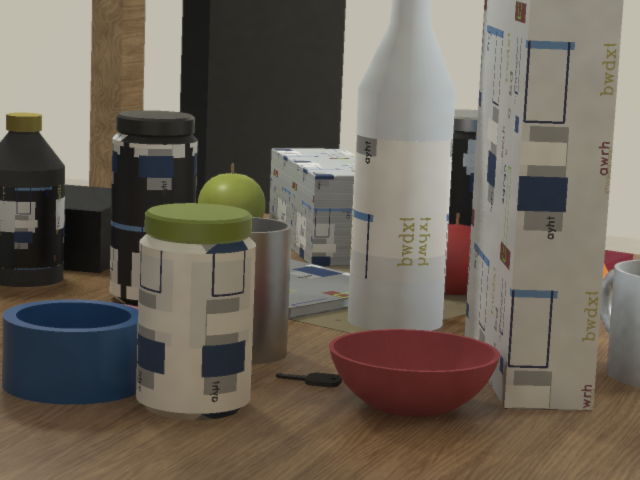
What's the distance from my viewpoint to the mug seen at column 622, row 321? Give it in metres.
~1.18 metres.
Give an estimate of the distance between the key seen at column 314, row 379 and the box seen at column 314, row 201. Give it in metres.
~0.41 metres.
Out of the box seen at column 314, row 201 and the key seen at column 314, row 379, which is closer in?
The key.
Tell me: the spot at column 236, row 147 or the spot at column 439, row 325, which is nearer the camera?
The spot at column 439, row 325.
How much depth separates the spot at column 411, row 234 from the spot at column 475, row 133? Give it in metres.
~0.25 metres.
